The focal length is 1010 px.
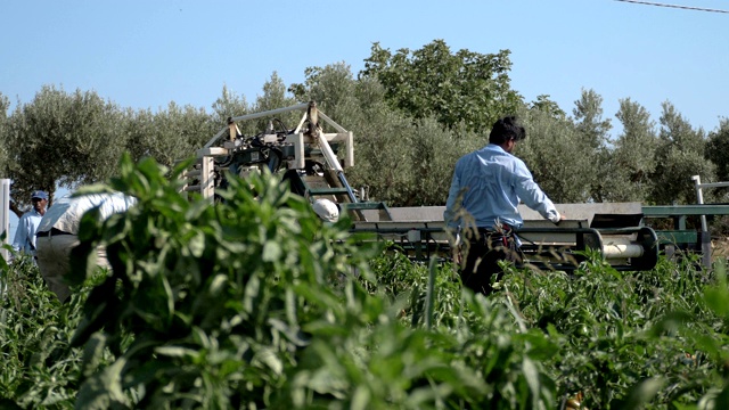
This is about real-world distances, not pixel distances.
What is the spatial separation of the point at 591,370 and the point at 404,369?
1.22 metres

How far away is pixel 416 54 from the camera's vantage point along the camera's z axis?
52.3 metres

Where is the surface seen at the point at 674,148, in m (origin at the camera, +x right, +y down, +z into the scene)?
(12.79, -2.32, 41.53)

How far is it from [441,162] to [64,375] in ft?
109

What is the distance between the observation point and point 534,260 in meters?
7.05

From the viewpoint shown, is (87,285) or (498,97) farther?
(498,97)

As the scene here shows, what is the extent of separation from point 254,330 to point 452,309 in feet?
7.71

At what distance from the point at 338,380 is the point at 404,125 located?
36524 mm

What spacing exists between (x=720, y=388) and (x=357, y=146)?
110 ft

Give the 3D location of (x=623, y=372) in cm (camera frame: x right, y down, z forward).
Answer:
(64, 41, 248)

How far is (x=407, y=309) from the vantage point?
3914 mm

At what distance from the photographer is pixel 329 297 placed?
1.59 metres

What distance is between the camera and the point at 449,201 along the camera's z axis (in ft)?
22.8

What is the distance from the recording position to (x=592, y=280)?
448 cm

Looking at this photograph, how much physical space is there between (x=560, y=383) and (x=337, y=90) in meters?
35.1

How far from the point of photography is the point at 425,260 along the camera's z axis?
26.0 feet

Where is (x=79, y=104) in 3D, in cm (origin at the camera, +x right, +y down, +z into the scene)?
(-928, -328, 3278)

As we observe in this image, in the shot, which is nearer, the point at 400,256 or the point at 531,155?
the point at 400,256

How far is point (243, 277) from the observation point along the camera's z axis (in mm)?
1729

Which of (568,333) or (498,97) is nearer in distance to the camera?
(568,333)

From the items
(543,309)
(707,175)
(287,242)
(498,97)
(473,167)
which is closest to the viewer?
(287,242)

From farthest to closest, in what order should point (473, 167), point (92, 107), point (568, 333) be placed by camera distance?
point (92, 107), point (473, 167), point (568, 333)

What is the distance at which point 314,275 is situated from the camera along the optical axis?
5.44 feet
